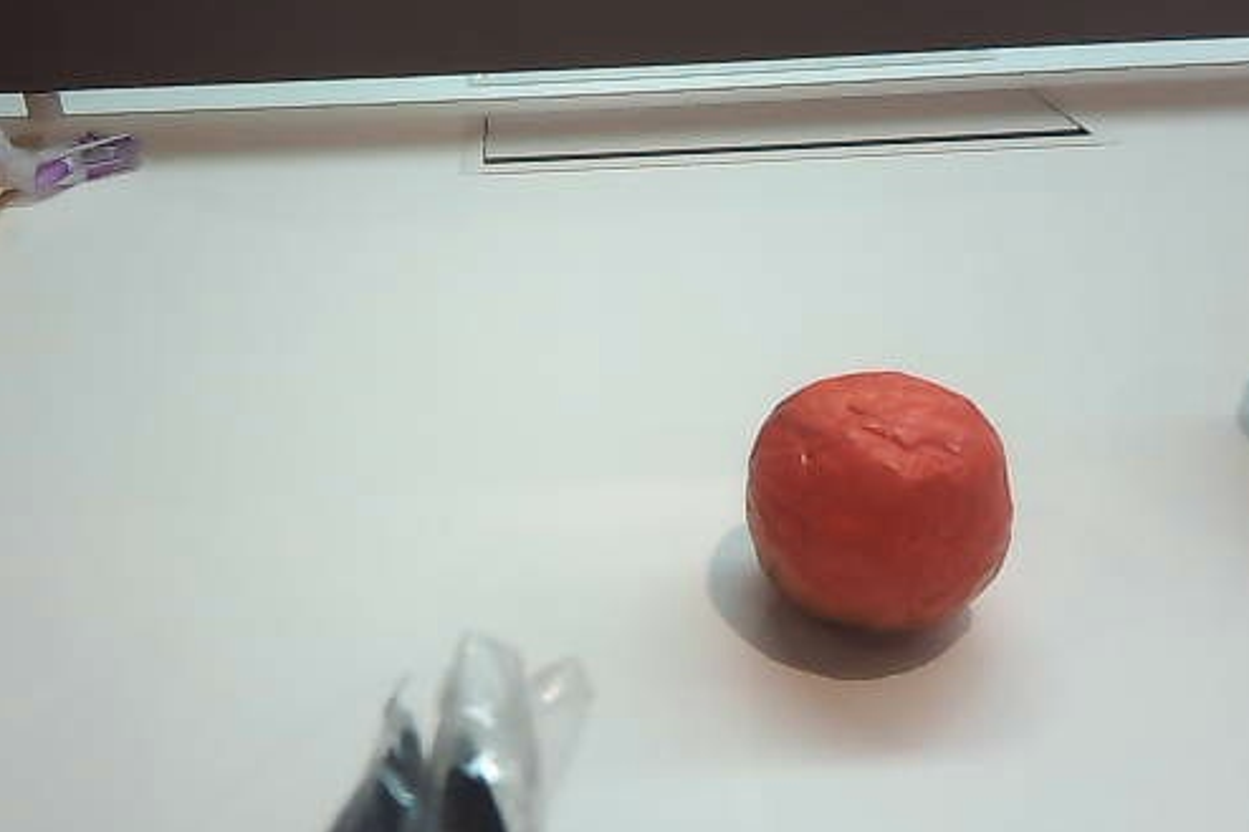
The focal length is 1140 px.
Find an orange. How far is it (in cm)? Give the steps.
Position in the image: (878, 499)
Endpoints: (747, 501), (1012, 501)
Apparent size = 1012 − 747 = 265 px
Real size ≈ 7.1 cm
Depth = focal length × real size / apparent size = 1140 × 7.1 / 265 = 30.5 cm
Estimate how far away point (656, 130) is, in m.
0.76
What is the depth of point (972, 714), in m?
0.31
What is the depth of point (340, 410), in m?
0.46
